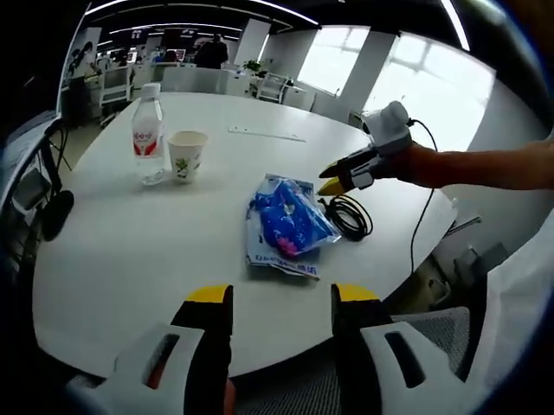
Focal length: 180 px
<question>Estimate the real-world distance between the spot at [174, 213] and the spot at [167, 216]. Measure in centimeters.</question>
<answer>1.3 cm.</answer>
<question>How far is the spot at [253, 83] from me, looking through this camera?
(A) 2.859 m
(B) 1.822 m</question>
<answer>A</answer>
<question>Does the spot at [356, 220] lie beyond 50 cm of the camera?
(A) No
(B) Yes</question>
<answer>A</answer>
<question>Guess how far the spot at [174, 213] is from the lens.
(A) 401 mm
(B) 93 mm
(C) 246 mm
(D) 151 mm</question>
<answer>C</answer>
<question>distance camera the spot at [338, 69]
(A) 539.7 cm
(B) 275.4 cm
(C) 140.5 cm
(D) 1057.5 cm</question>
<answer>B</answer>
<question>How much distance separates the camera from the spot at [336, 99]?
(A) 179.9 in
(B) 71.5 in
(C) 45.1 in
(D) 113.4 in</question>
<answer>D</answer>
